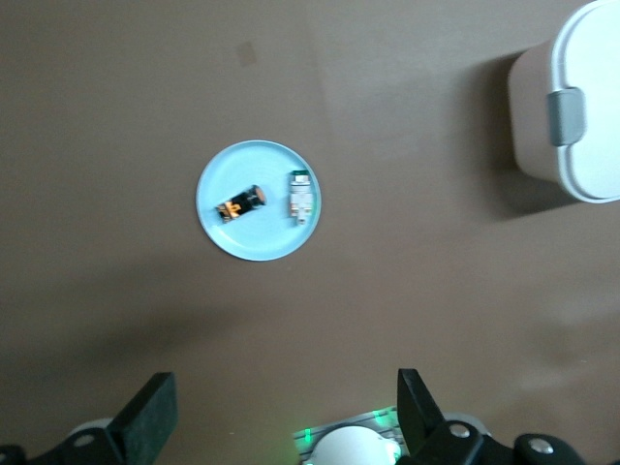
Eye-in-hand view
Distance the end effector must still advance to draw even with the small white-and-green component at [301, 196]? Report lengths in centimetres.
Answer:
40.4 cm along the approach axis.
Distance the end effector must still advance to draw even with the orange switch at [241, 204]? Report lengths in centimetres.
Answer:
39.9 cm along the approach axis.
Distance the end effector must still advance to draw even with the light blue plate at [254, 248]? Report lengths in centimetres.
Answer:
43.6 cm along the approach axis.
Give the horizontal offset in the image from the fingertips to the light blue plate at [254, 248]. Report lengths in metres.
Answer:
0.084 m to the left, more or less.
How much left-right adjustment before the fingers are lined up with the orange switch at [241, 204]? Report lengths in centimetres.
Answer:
About 9.6 cm to the left.
